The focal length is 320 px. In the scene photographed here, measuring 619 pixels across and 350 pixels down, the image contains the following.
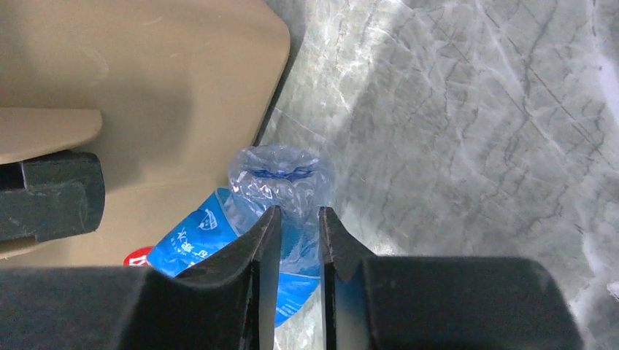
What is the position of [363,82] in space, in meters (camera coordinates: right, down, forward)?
(0.022, -0.042, 0.145)

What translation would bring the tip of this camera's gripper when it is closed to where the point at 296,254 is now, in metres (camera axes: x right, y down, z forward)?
(-0.003, 0.021, 0.005)

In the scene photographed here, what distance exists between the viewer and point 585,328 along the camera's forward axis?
0.092m

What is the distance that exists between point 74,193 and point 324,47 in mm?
129

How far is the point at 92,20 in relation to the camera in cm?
10.4

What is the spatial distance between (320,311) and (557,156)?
145 mm

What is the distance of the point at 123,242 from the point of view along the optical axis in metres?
0.202

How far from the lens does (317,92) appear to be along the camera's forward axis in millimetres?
168

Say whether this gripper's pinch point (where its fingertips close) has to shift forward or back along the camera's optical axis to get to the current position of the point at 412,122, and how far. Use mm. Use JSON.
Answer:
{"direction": "back", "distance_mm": 21}

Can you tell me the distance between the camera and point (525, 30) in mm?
96

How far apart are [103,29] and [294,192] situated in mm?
97

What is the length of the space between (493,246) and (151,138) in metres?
0.153

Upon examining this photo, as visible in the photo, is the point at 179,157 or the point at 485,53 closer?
the point at 485,53

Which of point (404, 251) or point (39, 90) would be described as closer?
point (39, 90)

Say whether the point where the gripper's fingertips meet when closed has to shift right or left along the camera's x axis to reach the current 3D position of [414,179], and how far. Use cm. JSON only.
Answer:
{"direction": "right", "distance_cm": 4.7}

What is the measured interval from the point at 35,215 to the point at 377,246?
0.463 feet

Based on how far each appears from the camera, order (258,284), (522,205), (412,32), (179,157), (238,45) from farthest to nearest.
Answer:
(179,157) > (238,45) > (412,32) > (522,205) > (258,284)

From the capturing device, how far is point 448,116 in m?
0.117

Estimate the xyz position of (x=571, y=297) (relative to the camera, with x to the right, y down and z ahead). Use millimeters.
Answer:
(77, 37, 94)

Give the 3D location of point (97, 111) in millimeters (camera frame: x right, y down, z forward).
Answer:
(-86, -24, 124)

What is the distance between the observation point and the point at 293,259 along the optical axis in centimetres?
15.4

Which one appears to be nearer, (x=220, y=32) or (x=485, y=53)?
(x=485, y=53)

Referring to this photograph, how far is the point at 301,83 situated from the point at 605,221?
5.59 inches

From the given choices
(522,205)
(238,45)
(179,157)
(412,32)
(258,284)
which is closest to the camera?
(258,284)

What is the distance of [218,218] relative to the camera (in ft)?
0.525

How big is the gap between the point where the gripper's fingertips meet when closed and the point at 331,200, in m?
0.023

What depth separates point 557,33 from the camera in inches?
3.56
